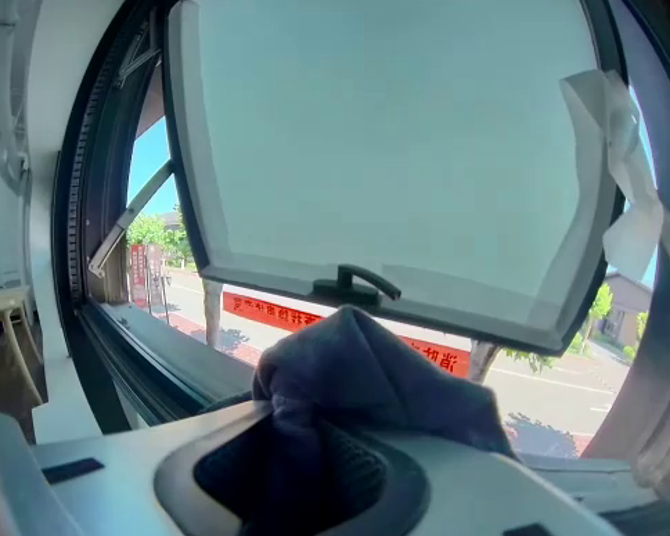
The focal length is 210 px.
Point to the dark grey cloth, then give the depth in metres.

x=375, y=376, 0.084 m

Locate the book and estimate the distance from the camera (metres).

I don't see the book anywhere in the frame.

